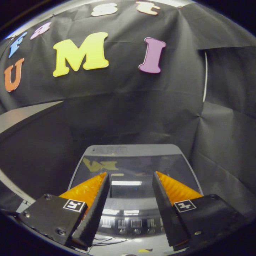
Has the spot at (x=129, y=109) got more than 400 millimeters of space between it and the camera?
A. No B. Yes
B
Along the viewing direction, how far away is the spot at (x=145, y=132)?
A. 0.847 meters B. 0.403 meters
A
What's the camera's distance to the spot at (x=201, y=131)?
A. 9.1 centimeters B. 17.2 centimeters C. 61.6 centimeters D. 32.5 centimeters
C
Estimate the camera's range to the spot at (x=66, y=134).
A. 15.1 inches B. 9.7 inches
A
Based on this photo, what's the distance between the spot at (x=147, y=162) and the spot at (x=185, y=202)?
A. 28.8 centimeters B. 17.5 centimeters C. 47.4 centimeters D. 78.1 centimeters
A
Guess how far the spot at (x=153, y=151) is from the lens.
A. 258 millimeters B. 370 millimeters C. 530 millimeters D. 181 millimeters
B
